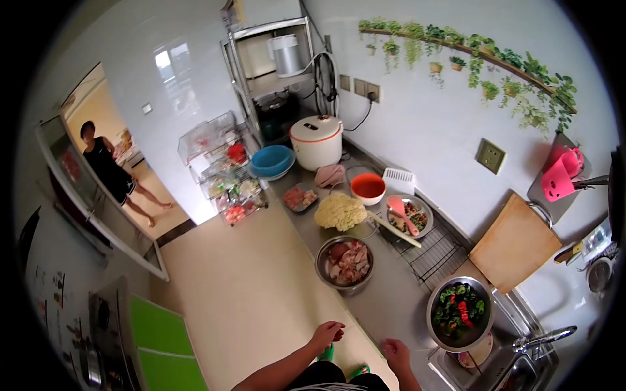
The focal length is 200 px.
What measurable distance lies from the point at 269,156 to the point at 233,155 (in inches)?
20.48

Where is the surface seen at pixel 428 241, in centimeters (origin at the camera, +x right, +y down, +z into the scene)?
(44.1, 17.9, 70.9)

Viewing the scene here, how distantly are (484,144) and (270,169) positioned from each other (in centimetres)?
94.4

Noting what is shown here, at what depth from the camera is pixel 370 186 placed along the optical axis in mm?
833

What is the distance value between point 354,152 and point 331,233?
1.663 feet

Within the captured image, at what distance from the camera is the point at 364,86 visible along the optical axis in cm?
78.9

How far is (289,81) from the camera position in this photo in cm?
102.2

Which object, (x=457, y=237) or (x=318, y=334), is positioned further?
(x=457, y=237)

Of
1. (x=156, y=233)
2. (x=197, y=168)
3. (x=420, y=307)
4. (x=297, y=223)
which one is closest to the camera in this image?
(x=420, y=307)

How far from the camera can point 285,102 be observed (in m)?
1.309

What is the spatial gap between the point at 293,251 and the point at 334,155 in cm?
98.1

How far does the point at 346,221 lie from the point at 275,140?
0.640 metres

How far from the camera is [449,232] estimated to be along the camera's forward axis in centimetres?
70.1

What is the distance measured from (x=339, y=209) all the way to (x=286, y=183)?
1.480ft

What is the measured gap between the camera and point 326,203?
76.8cm

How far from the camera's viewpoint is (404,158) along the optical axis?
2.711ft

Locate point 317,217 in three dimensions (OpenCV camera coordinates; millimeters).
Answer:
(-4, 77, 750)

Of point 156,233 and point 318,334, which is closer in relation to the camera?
point 318,334

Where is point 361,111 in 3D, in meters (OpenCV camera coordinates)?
(0.206, -0.418, 0.901)

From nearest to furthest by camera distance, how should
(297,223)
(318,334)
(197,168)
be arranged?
(318,334) → (297,223) → (197,168)

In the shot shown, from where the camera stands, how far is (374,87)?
2.426 ft

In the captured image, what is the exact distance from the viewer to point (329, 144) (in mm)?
907

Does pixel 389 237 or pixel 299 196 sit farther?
pixel 299 196
